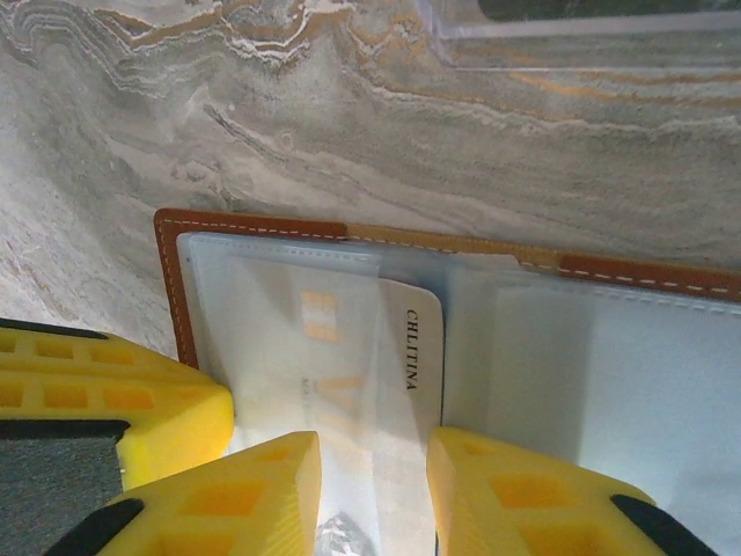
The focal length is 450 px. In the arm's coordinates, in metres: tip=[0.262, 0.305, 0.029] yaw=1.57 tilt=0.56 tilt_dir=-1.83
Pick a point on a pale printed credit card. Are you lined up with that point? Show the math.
Pale printed credit card: at (332, 353)
Where the gripper would land: (396, 428)
Gap right in the image ≈ -0.015 m
Gap up in the image ≈ 0.015 m
Image right, in the arm's axes = (cos(yaw), sin(yaw)) = (cos(1.57), sin(1.57)) = (0.001, 1.000)
Image up, in the arm's axes = (-sin(yaw), cos(yaw)) = (-1.000, 0.001)
Move = gap right × image right + gap up × image up = -0.015 × (0.001, 1.000) + 0.015 × (-1.000, 0.001) = (-0.015, -0.015) m
Goal = tip + move = (0.262, 0.305) + (-0.015, -0.015) = (0.247, 0.290) m
Length of the move = √((-0.015)² + (-0.015)²) = 0.021 m
Lined up (within 0.02 m)? 0.021 ≥ 0.02, so no
